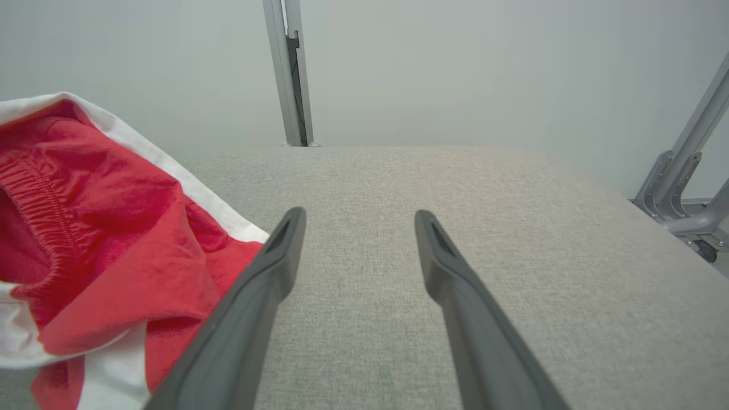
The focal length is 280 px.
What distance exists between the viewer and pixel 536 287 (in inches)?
7.86

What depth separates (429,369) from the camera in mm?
155

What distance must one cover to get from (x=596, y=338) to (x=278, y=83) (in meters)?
0.698

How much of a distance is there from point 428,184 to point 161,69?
2.256 ft

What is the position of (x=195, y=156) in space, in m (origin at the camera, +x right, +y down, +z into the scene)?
(-0.240, -0.063, 0.393)

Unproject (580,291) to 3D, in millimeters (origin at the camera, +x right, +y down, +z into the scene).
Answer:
(159, 66, 196)

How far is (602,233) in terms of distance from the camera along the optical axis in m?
0.248

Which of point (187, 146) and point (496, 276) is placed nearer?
point (496, 276)

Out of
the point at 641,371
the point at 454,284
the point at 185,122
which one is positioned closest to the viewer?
the point at 454,284

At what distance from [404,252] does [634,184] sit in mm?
959

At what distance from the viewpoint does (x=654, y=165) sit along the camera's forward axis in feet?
2.469

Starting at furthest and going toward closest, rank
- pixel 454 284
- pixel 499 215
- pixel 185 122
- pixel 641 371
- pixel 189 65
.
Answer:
1. pixel 185 122
2. pixel 189 65
3. pixel 499 215
4. pixel 641 371
5. pixel 454 284

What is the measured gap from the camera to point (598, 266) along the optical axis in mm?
215

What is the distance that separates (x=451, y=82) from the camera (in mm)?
650

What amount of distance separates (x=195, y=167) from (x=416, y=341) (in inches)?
13.70

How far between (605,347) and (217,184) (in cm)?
37.0

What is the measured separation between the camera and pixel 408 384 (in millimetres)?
149

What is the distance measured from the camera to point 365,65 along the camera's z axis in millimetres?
633

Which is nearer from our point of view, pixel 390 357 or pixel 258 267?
pixel 258 267

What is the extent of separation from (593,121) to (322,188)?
76.4 cm

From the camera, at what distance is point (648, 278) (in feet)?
0.670

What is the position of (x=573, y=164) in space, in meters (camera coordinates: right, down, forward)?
(0.290, -0.051, 0.373)
